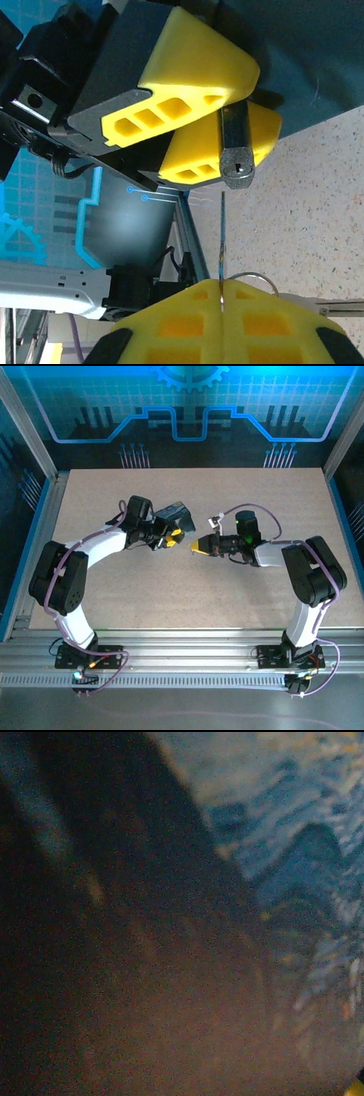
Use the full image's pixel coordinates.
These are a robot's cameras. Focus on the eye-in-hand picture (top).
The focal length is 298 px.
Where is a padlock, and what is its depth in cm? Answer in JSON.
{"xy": [235, 148], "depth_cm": 10.2}
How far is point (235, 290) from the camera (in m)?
0.081
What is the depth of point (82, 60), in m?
0.135
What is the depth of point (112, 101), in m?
0.103
